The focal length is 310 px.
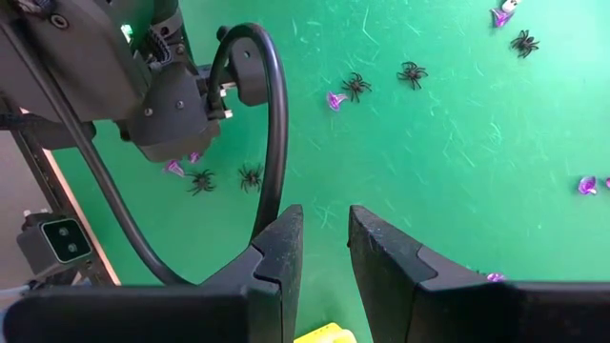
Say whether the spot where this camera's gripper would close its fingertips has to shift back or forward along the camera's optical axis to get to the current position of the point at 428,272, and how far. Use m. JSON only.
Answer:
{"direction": "back", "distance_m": 0.047}

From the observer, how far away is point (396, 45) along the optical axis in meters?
0.36

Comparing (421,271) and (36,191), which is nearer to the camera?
(421,271)

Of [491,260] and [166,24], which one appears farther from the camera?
[491,260]

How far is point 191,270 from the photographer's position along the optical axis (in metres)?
0.33

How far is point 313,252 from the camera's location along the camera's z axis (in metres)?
0.34

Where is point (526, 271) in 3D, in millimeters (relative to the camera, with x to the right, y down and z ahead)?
(254, 116, 350)

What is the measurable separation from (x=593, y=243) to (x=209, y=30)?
1.654 feet

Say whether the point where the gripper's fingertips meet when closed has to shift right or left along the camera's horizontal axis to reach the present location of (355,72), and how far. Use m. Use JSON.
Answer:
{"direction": "right", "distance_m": 0.048}

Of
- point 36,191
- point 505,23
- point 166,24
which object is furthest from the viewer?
point 505,23

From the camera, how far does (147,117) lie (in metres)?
0.20

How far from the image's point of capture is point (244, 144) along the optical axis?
0.34m

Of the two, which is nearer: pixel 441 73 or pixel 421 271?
pixel 421 271

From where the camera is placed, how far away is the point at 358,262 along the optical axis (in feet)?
0.31

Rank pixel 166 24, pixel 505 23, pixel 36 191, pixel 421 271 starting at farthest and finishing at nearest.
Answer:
pixel 505 23
pixel 36 191
pixel 166 24
pixel 421 271

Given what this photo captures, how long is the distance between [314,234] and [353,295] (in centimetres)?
7.9

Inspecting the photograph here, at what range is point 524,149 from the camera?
359mm

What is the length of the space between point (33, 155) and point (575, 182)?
2.008 feet

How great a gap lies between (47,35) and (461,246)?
15.21 inches

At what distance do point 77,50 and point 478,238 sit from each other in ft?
1.28

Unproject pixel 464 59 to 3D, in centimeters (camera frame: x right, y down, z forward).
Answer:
(18.9, -12.9, 36.2)

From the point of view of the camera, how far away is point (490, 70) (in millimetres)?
363

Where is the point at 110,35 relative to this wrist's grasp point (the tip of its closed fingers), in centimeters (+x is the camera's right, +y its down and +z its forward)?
(-8.8, -7.2, 1.4)

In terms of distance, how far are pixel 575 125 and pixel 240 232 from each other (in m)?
0.41

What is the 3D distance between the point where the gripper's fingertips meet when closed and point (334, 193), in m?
0.24

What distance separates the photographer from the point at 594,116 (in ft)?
1.20

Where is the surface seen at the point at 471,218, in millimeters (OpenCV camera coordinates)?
(191, 56, 351)
